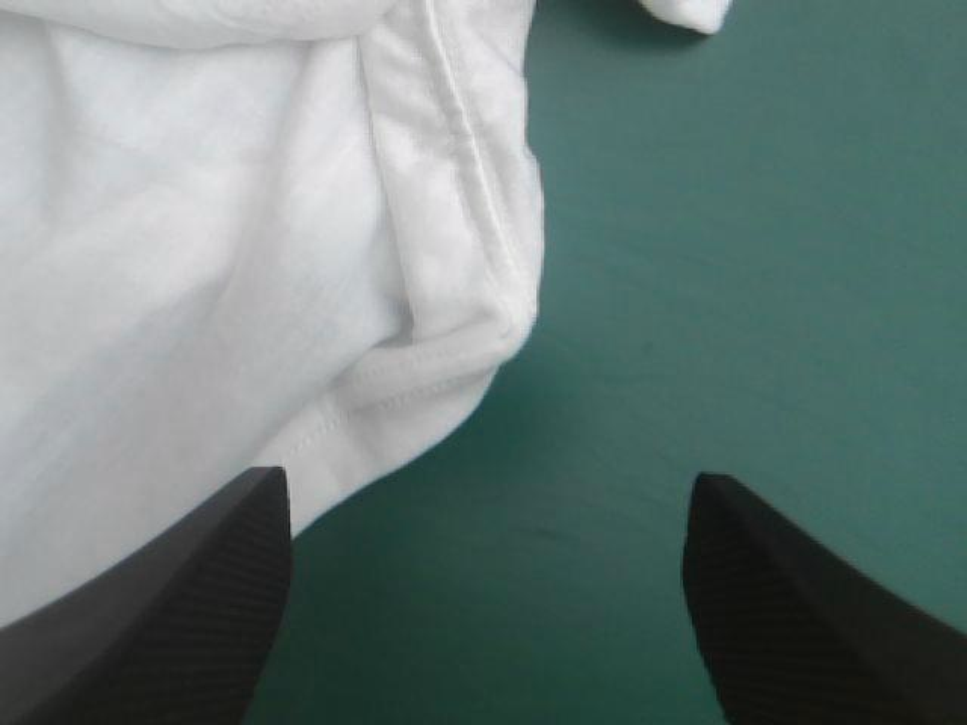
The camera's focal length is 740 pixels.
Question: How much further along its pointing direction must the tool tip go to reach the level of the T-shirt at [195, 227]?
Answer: 6.4 centimetres

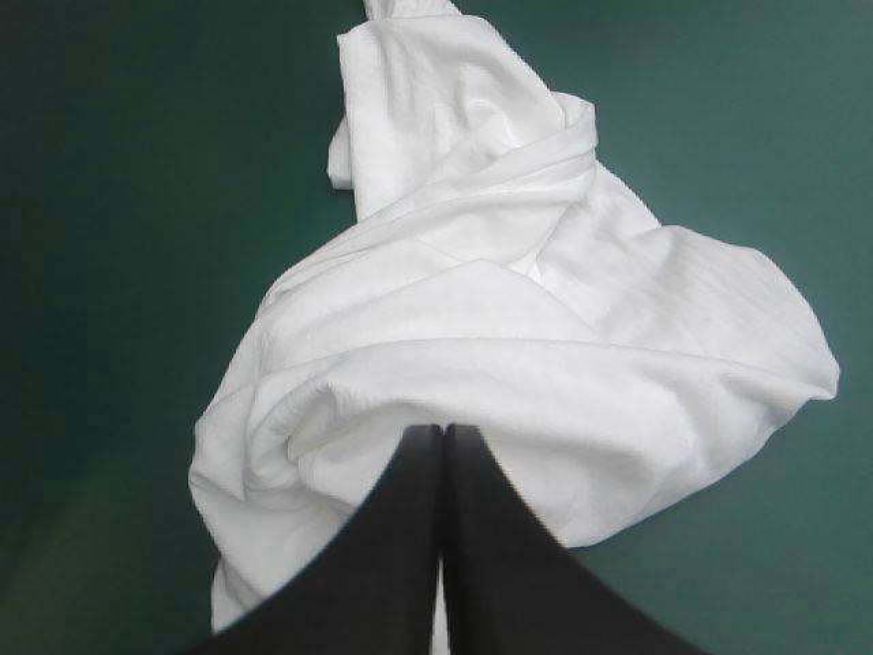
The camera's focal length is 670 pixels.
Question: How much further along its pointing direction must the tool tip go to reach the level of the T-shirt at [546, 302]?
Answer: 18.0 centimetres

